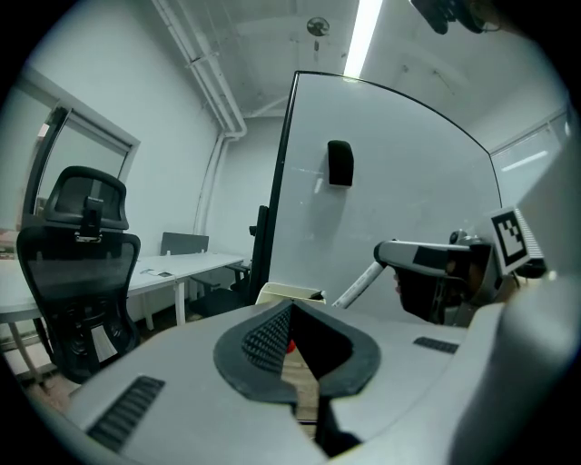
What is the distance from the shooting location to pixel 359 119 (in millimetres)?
308

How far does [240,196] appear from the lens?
1992 millimetres

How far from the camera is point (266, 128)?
2030 mm

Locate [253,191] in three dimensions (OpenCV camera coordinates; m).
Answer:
(-0.539, -0.617, 1.967)

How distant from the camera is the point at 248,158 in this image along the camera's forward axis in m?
2.026

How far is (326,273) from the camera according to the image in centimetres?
28.7

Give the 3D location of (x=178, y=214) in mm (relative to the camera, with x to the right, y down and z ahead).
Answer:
(-1458, -231, 1502)

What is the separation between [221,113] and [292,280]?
2.487 meters

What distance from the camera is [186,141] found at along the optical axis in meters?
1.365

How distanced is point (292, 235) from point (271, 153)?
2104 mm

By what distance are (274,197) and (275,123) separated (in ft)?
8.261

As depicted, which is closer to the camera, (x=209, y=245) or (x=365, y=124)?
(x=365, y=124)

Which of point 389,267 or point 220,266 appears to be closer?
point 389,267

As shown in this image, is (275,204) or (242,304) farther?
(242,304)

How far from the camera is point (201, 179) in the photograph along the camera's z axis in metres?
1.815

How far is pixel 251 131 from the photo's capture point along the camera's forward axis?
2.065 meters

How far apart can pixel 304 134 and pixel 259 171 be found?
1.871m

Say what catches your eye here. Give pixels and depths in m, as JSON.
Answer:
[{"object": "white stick", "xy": [358, 286], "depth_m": 0.147}]
